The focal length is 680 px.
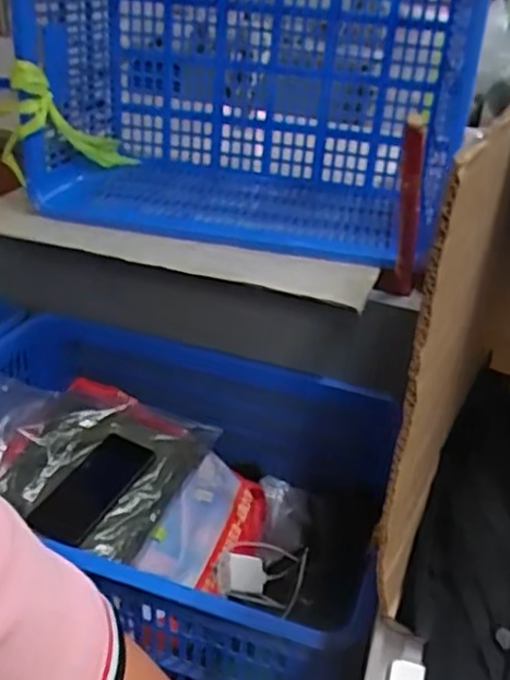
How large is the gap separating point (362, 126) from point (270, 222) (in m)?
0.286

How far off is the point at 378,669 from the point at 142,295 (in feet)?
2.138

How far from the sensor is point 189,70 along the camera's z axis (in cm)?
117.8

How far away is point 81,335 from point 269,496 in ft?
1.228

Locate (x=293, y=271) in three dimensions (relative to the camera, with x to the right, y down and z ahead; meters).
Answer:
(0.051, -0.092, 0.906)

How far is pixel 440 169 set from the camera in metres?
1.051

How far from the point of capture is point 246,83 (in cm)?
117.1

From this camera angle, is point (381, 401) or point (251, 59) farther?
point (251, 59)

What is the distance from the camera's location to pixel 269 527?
0.986m

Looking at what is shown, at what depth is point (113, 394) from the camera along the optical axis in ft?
3.407

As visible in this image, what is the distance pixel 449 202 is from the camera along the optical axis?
313 millimetres

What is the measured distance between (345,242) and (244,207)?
0.188 m

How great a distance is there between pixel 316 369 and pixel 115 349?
316 mm

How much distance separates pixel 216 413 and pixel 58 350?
263mm

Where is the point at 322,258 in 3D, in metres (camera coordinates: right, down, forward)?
(0.096, -0.117, 0.960)

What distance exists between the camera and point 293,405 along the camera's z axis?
3.236ft

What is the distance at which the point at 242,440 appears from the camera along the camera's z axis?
102.8 centimetres

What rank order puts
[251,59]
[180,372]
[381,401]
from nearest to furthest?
[381,401], [180,372], [251,59]

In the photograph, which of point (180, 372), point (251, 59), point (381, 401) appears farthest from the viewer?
point (251, 59)

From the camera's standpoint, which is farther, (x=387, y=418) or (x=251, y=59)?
(x=251, y=59)

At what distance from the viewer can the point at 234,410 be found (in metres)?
1.021

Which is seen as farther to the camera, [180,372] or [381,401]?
[180,372]

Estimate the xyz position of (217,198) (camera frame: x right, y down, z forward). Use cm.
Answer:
(-6.1, -23.2, 110.7)
